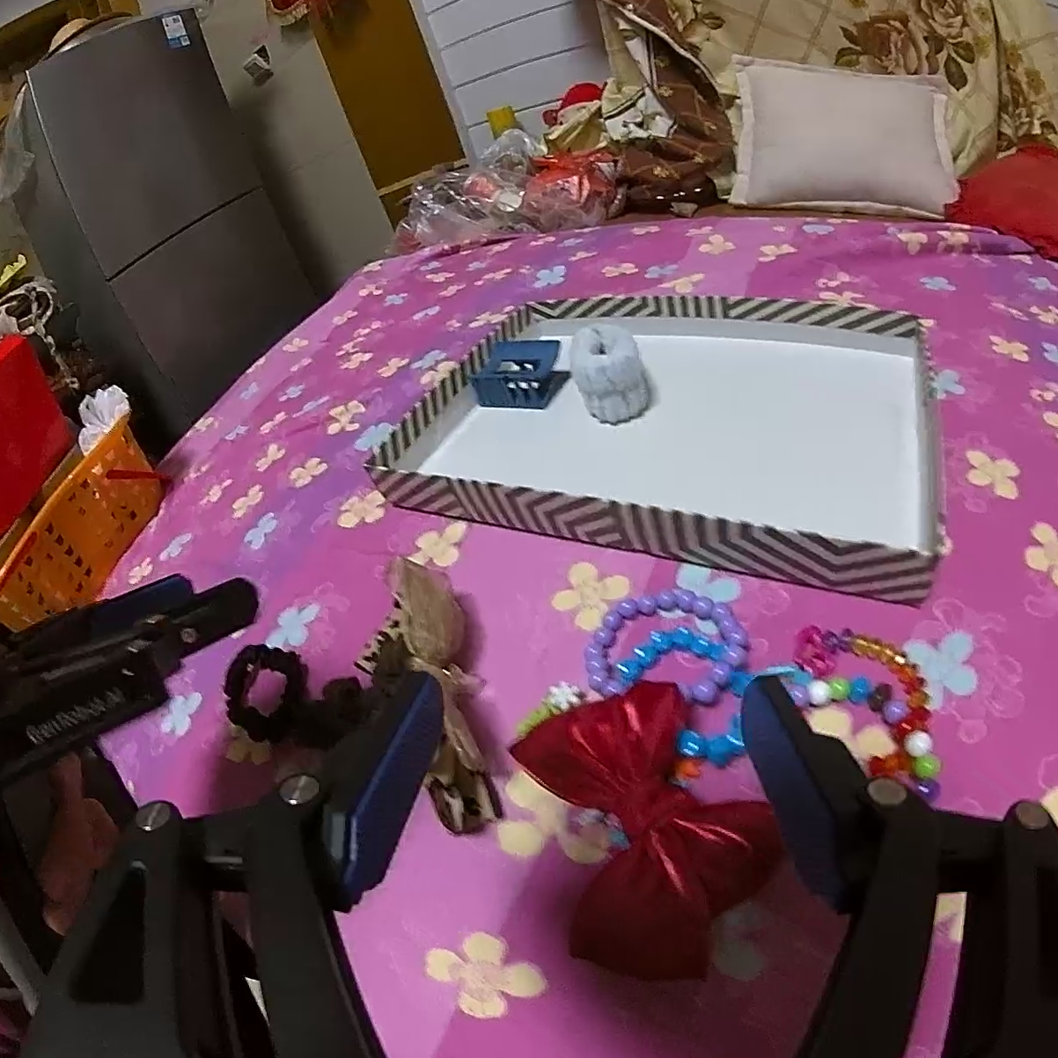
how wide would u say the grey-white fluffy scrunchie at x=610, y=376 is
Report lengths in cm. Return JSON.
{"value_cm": 4.6}

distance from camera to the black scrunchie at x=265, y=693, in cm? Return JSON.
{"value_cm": 26.9}

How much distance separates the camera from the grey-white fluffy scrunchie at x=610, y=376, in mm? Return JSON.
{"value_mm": 320}

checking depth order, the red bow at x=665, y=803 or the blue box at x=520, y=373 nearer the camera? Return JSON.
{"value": "red bow"}

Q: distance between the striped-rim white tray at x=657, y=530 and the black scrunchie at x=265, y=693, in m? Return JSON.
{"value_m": 0.243}

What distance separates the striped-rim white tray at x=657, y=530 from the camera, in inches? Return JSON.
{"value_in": 9.7}

